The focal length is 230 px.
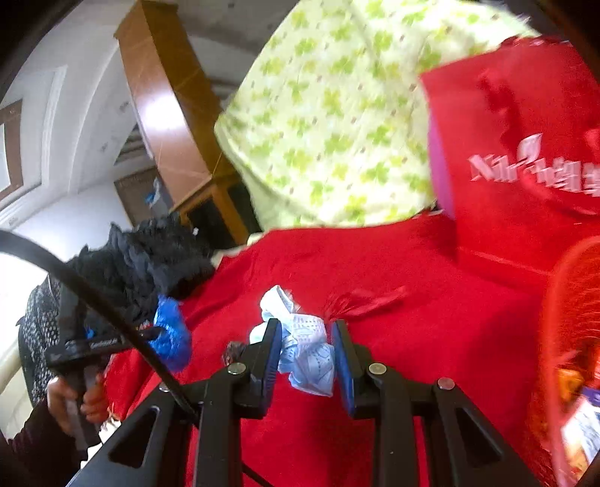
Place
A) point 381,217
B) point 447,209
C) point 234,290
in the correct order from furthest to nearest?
point 381,217 > point 234,290 > point 447,209

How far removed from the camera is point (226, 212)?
1117 millimetres

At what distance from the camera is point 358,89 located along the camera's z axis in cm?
75.7

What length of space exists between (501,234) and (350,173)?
0.760 metres

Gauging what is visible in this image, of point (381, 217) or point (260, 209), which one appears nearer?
point (381, 217)

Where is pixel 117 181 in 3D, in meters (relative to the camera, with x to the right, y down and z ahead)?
(-3.496, -1.562, 3.057)

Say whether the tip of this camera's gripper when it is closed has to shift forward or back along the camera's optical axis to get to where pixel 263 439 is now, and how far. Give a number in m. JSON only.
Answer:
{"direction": "forward", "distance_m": 0.105}

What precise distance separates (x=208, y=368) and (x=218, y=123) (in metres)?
1.244

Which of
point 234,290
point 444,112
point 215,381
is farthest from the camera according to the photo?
point 234,290

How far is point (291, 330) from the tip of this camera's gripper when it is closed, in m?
0.010

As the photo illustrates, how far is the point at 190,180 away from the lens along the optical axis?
108.1cm

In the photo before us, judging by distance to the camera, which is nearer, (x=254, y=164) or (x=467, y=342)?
(x=467, y=342)

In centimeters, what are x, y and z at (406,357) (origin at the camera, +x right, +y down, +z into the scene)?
(13.4, 12.3, 26.4)

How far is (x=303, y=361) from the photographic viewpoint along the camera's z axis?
0.114 meters

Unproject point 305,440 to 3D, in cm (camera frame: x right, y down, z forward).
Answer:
(0.1, 21.0, 21.6)

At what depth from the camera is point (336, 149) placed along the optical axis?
0.914 meters

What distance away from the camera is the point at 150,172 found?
3715 mm

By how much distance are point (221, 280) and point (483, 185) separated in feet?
2.539

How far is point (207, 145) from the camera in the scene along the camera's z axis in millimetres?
1031

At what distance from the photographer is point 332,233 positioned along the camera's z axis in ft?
2.503

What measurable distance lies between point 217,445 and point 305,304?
0.458 metres

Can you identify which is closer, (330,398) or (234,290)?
(330,398)

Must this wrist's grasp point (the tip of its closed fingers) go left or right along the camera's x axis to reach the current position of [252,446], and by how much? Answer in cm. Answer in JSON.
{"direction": "left", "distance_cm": 6.9}

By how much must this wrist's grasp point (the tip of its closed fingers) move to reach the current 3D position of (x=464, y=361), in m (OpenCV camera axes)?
(0.193, 0.081, 0.083)

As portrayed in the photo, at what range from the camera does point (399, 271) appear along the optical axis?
1.444 feet

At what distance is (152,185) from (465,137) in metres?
5.032

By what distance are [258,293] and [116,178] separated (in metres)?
4.446
